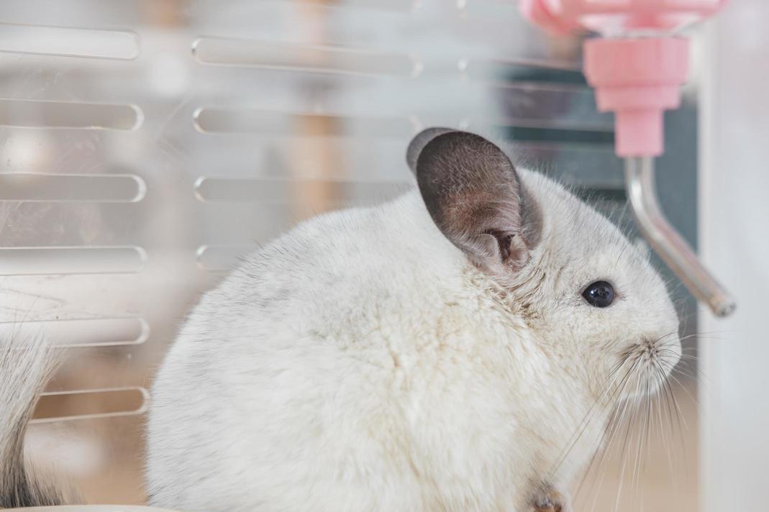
To grasp the pink plastic cap near (638, 87), what opening width is needed?
a. 57 millimetres b. 34 millimetres
-> b
What's the span of the metal drinking spout near (670, 236) along its longest direction?
a. 50 millimetres b. 70 millimetres
-> b
Tell which is farther away: the pink plastic cap near (638, 87) or the chinchilla white fur near (408, 380).
a. the pink plastic cap b. the chinchilla white fur
-> a
